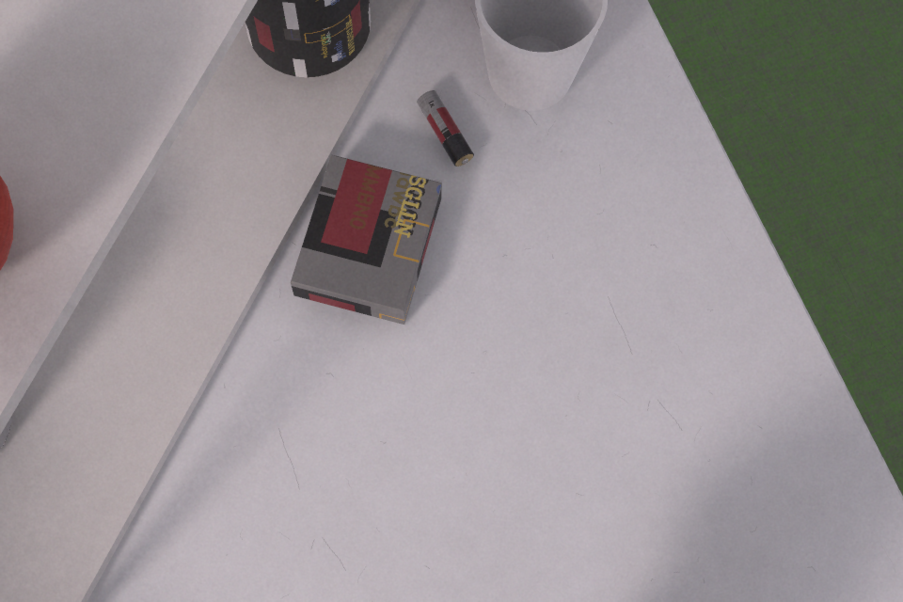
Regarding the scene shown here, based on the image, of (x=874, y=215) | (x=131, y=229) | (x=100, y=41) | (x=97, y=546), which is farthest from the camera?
(x=874, y=215)

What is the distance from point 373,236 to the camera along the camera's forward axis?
2.987ft

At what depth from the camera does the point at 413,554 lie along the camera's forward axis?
87.9cm

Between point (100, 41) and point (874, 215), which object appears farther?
point (874, 215)

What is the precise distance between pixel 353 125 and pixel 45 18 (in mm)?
313

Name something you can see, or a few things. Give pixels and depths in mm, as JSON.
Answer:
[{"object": "cup", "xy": [541, 33], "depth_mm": 976}, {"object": "battery", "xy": [445, 128], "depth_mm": 947}]

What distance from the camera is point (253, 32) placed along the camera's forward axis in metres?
0.93

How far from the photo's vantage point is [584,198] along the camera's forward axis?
37.38 inches

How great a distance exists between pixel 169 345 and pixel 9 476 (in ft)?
0.39

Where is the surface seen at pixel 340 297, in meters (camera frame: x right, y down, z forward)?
(-0.066, -0.002, 0.903)

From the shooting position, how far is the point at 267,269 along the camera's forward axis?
924 millimetres

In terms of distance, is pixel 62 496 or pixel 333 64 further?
pixel 333 64

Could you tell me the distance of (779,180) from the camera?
1.79 metres

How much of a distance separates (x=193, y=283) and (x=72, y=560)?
0.18 m

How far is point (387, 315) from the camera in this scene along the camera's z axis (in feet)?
2.99

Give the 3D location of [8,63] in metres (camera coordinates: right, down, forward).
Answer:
(-0.196, -0.105, 0.666)

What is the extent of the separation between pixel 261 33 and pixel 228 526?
0.30 metres

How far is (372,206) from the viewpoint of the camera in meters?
0.92
